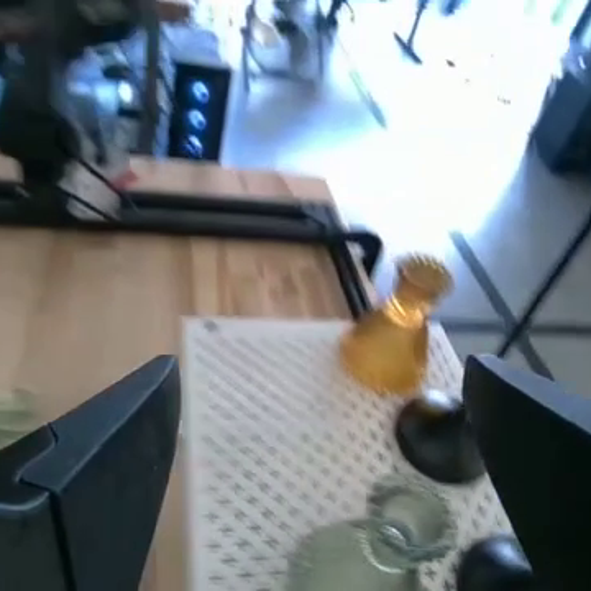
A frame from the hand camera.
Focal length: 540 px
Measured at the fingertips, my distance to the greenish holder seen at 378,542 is 0.146 meters.
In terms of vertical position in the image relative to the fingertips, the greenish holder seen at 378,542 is further down.
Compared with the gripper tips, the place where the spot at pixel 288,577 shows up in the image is lower.
